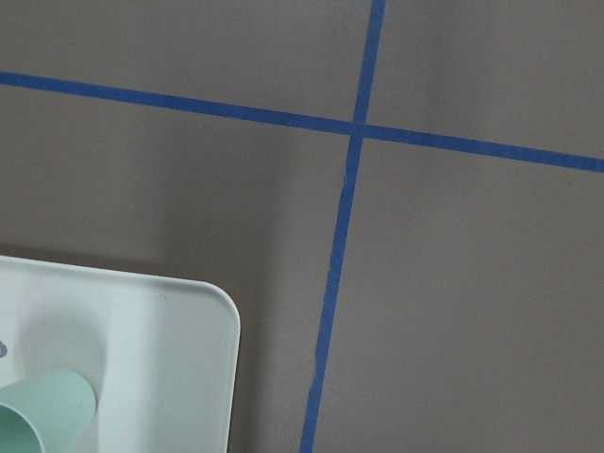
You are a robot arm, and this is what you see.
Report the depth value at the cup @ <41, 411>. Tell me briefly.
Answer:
Estimated at 11.4 in.
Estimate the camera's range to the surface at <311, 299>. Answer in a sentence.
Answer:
The surface at <311, 299> sits about 13.5 in away.
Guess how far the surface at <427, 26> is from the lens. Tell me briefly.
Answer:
Roughly 12.9 in.
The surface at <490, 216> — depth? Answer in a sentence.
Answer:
I'd estimate 13.2 in.
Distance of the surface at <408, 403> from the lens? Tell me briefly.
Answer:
Roughly 13.6 in from the viewpoint.
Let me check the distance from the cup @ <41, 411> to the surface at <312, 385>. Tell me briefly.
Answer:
About 7.5 in.
